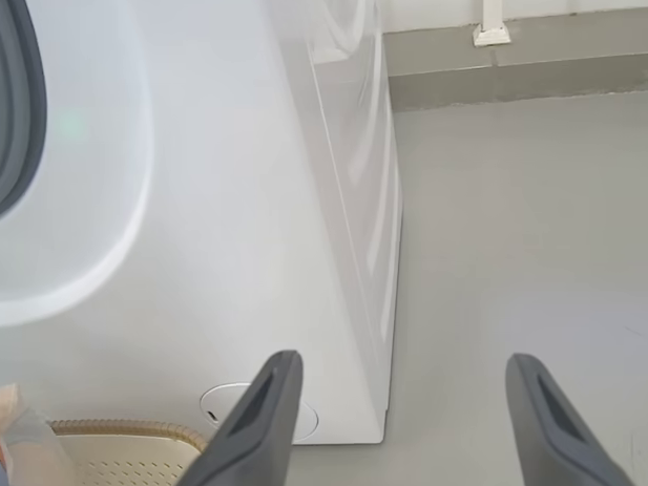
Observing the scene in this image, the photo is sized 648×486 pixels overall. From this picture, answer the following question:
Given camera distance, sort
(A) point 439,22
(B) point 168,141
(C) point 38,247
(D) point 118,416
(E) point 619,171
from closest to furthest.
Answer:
(B) point 168,141
(C) point 38,247
(D) point 118,416
(E) point 619,171
(A) point 439,22

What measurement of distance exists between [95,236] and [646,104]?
0.936 meters

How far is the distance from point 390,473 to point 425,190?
1.538 feet

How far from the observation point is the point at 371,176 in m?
0.470

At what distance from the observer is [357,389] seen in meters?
0.409

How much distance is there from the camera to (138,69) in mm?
278

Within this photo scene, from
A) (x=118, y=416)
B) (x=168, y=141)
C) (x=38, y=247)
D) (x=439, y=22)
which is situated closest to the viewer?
(x=168, y=141)

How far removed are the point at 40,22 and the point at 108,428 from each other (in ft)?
0.963

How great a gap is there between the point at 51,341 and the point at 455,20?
3.027 feet

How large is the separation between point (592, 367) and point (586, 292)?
0.367 ft

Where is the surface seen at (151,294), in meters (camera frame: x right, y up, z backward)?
(-0.116, -0.036, -0.367)

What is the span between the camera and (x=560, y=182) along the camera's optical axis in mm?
755

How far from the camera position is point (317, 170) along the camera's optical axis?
0.298 metres

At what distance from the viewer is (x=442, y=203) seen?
769 millimetres

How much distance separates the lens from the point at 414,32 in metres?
1.069

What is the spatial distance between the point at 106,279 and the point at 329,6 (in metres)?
0.232

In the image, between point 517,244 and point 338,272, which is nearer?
point 338,272

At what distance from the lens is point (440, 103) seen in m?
0.995

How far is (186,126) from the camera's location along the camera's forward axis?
0.280 metres

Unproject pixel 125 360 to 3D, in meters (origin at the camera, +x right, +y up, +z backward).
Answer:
(-0.155, -0.094, -0.423)

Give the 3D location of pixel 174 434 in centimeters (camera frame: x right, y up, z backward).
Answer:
(-11.1, -14.5, -39.4)

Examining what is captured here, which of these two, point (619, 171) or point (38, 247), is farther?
point (619, 171)

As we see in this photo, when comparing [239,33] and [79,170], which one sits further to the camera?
[79,170]
